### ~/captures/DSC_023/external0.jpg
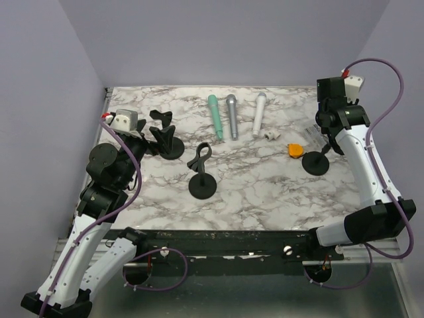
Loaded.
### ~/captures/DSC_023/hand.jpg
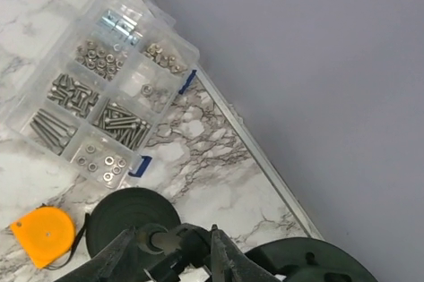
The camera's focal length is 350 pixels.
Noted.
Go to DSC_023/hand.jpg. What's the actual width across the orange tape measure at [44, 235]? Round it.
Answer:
The orange tape measure at [44, 235] measures 6 centimetres across.
